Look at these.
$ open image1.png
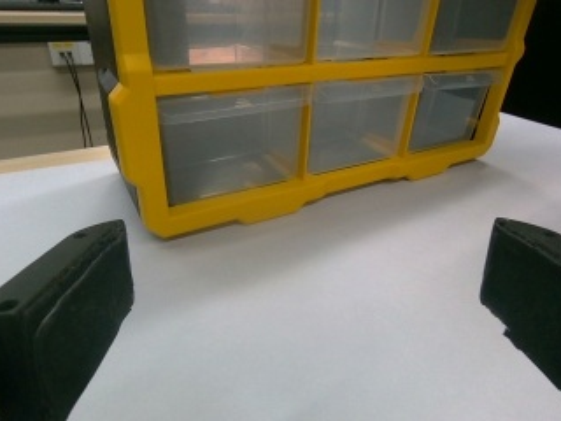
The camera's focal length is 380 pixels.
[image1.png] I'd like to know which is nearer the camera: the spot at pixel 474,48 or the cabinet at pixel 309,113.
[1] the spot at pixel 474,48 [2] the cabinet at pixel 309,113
[2]
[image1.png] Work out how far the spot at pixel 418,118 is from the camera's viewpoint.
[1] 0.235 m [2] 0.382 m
[2]
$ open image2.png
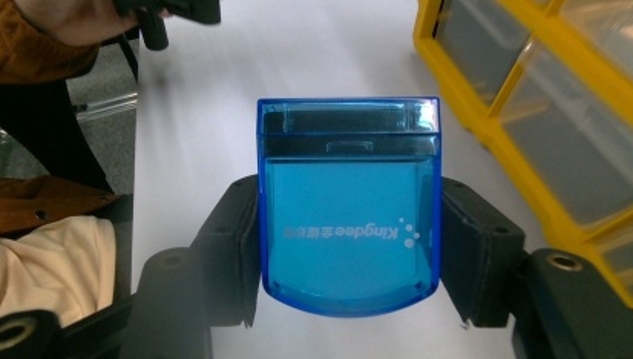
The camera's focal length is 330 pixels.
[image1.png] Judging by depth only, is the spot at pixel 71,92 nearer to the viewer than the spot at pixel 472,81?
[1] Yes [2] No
[2]
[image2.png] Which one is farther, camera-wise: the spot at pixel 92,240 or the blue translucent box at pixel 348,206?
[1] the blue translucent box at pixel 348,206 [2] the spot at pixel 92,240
[2]
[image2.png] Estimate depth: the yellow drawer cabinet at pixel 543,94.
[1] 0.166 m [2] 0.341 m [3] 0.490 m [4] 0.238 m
[4]
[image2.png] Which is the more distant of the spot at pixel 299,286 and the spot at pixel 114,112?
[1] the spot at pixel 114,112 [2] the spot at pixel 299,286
[1]
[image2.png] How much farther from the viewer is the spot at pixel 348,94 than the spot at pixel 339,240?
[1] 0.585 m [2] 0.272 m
[2]
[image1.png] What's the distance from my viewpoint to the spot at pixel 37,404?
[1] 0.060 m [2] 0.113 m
[1]
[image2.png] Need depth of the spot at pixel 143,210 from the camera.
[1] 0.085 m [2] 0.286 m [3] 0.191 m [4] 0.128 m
[2]
